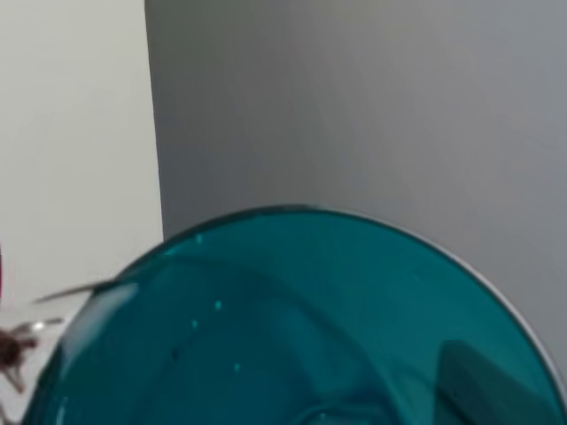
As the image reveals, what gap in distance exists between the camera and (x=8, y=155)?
0.203 metres

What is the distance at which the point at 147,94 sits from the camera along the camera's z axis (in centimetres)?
26.3

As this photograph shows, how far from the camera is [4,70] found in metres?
0.206

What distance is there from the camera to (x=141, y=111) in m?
0.259

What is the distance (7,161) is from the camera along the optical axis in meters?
0.202

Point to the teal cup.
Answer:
(292, 328)
